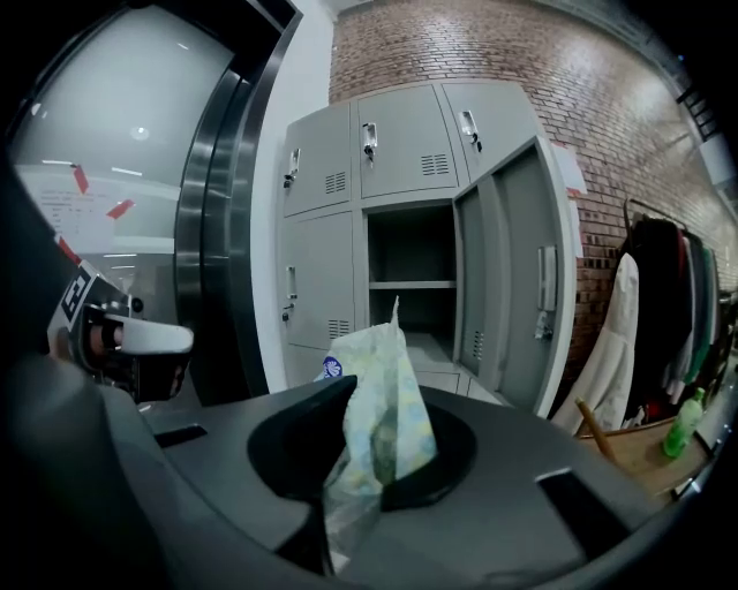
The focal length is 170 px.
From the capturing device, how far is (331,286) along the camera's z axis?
51.2 cm

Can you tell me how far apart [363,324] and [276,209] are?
1.719 ft

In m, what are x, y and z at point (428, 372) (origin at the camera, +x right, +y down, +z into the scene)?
(0.166, 0.218, 0.439)

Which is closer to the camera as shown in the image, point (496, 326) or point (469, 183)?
point (496, 326)

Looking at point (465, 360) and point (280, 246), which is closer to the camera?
point (465, 360)

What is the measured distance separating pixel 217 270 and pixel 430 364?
685 mm

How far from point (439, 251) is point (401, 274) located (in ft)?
0.658

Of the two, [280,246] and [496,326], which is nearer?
[496,326]

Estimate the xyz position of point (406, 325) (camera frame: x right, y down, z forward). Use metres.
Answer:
(0.184, 0.154, 0.810)

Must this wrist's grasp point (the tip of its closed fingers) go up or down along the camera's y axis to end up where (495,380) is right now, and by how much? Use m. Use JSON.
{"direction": "down", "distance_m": 0.113}

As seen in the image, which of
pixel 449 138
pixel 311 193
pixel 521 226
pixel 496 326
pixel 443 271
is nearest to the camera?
pixel 521 226

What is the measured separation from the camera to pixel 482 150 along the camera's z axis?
0.336 m

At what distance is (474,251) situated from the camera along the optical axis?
346 mm

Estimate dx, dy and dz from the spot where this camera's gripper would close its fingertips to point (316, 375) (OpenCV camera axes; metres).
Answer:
(-0.172, 0.233, 0.458)

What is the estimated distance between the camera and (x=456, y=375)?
0.415 m

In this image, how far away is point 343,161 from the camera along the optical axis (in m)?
0.466

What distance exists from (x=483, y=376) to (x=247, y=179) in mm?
837

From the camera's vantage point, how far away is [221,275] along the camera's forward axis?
0.430 metres

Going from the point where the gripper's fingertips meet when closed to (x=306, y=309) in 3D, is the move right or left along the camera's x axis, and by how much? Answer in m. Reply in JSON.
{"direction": "left", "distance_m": 0.194}

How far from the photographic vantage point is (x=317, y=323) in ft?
1.772

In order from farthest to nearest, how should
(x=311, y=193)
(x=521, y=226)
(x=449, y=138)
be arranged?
(x=311, y=193), (x=449, y=138), (x=521, y=226)

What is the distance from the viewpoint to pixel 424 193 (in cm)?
40.2

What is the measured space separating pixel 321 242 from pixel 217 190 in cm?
41.8

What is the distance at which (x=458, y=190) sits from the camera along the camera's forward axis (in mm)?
374

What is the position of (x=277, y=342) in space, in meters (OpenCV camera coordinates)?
(-0.341, 0.187, 0.603)

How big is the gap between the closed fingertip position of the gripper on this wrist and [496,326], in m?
0.295

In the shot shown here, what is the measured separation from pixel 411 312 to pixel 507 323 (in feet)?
1.810
